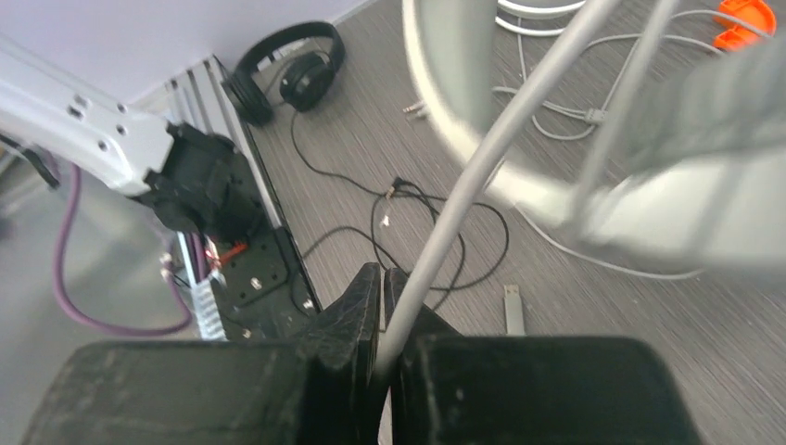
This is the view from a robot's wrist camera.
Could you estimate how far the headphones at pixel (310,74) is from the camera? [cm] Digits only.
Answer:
46.1
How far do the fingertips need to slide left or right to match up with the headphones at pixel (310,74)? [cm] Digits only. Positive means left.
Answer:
8.6
